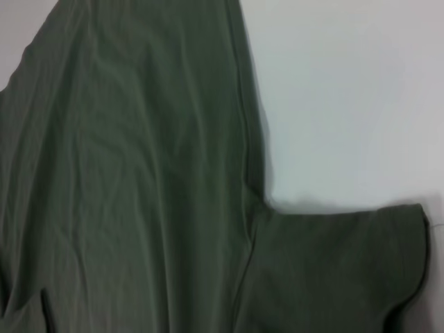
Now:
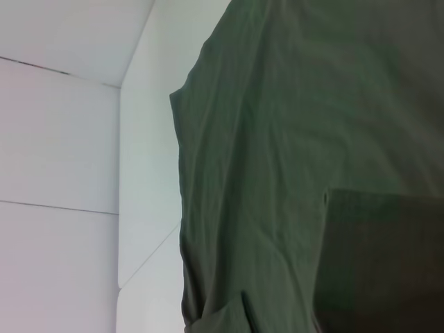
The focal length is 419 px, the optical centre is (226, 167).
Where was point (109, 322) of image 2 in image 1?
out of view
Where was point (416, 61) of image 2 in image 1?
[167, 90]
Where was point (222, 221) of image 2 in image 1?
[29, 223]
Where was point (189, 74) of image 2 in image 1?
[11, 77]
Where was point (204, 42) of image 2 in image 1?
[26, 47]
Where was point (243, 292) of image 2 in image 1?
[42, 290]
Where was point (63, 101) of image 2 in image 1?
out of view
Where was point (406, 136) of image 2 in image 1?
[158, 148]
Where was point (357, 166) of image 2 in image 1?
[129, 172]
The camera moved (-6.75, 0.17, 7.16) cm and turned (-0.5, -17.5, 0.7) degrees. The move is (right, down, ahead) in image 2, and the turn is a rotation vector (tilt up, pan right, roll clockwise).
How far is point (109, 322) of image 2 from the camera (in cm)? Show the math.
Match in image 1: out of view, so can't triangulate
Depth ≈ 90.7 cm
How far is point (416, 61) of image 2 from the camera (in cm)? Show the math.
Match in image 1: (167, 90)
Lens distortion: small
Without the rotation = (167, 90) rotated by (0.5, 17.5, -0.7) degrees = (295, 86)
Parallax in x = 295 − 416 = -121 px
Pixels from centre = 295 − 226 = 69 px
Depth = (focal length × move right − pixels from centre × move ahead) / parallax = (419 × (-6.75) − 69 × 7.16) / (-121) = (-2828.25 − 494.04) / (-121) = -3322.29 / (-121) = 27.5 cm
